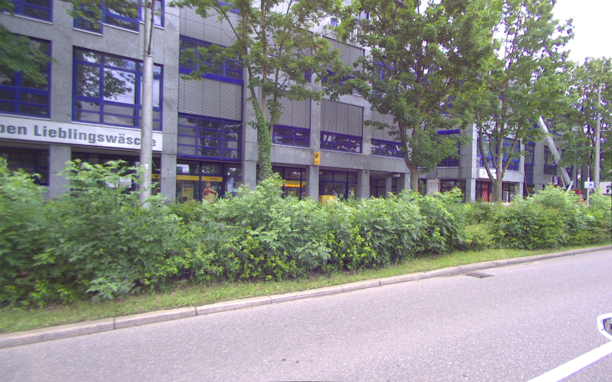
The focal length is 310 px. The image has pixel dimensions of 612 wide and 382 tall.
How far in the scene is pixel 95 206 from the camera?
14.1ft

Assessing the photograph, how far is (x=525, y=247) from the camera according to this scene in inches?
362

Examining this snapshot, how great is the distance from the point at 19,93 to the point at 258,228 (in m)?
11.8

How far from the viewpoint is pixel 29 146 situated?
13.4 metres

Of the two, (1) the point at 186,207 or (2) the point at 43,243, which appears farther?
(1) the point at 186,207

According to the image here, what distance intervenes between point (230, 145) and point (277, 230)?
11090mm

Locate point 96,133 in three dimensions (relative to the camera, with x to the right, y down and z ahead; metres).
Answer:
(-8.18, -2.23, 12.09)

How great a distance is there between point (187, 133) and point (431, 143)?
1188cm

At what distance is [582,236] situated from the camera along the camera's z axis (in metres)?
10.6

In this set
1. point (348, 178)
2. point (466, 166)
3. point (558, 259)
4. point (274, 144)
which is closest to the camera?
point (558, 259)

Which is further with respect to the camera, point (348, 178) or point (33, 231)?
point (348, 178)

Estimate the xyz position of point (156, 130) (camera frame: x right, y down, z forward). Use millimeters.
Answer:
(-6462, -2574, 13382)

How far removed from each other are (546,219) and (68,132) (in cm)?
1646

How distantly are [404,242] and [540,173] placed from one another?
3226 cm

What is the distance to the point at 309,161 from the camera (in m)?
17.4

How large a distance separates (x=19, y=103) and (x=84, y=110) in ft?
6.23

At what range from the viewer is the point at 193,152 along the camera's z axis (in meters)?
14.8

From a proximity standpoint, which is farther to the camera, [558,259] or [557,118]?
[557,118]

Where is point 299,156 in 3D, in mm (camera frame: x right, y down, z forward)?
(-456, -1936, 17010)

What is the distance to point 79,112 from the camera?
12139 millimetres

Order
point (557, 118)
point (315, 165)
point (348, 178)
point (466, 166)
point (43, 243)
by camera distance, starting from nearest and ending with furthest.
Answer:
point (43, 243)
point (315, 165)
point (348, 178)
point (466, 166)
point (557, 118)

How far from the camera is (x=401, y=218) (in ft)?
22.6

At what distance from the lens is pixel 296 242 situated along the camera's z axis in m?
5.70
